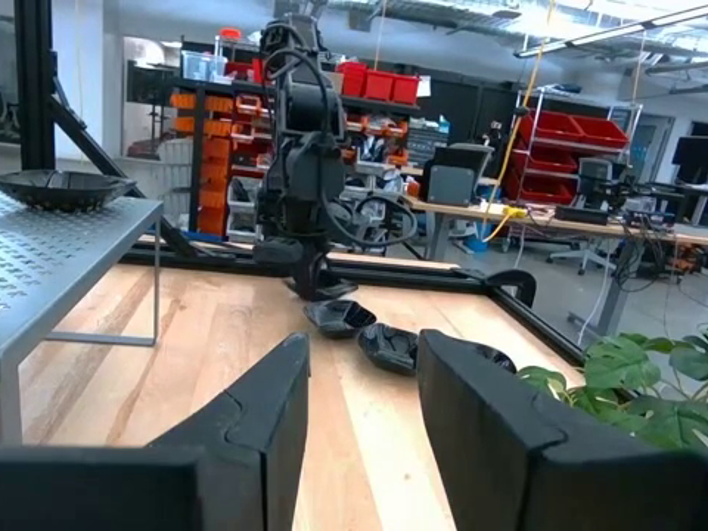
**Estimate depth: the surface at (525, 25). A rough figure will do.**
461 cm

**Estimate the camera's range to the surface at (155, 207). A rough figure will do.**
43 cm

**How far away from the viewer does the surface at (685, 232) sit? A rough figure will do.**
287 cm

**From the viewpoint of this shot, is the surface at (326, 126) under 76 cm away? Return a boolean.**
true

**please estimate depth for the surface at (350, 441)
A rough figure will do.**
40 cm

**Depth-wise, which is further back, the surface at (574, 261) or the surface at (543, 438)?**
the surface at (574, 261)

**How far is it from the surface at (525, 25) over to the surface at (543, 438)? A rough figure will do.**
532 cm

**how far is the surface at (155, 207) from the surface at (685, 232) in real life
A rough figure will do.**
320 cm

